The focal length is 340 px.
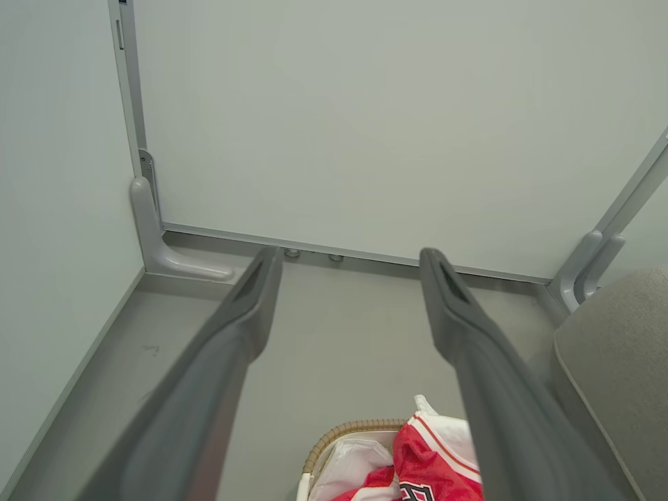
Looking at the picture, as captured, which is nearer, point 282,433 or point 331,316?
point 282,433

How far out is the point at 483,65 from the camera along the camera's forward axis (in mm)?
535

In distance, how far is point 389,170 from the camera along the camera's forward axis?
65.1cm

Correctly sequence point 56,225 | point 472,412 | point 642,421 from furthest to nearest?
point 642,421 > point 56,225 > point 472,412

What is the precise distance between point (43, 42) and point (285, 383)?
544 millimetres

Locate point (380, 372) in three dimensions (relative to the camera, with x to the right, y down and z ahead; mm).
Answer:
(90, 228, 637)

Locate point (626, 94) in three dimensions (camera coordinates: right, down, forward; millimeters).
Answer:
(527, -280, 566)

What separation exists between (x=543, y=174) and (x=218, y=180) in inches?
25.49

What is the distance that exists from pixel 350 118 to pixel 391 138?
0.085 metres

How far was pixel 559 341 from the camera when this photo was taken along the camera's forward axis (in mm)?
604

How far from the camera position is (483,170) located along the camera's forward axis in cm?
65.6

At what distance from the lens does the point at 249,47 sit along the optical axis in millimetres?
516

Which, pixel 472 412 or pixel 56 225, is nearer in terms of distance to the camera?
pixel 472 412

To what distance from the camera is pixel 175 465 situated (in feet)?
0.177

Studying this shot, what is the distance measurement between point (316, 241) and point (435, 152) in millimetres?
314

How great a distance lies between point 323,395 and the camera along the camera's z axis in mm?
584

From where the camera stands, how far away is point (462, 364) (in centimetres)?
7.6

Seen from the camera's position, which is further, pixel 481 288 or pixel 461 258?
pixel 481 288

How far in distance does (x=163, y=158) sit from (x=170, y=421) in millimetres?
671

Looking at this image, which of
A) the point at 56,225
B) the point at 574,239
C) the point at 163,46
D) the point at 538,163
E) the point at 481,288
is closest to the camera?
the point at 56,225

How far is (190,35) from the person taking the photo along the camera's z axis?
0.504 metres

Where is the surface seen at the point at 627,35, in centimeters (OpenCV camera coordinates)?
(48.1, -35.3, 50.5)

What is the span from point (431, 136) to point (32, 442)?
2.353ft
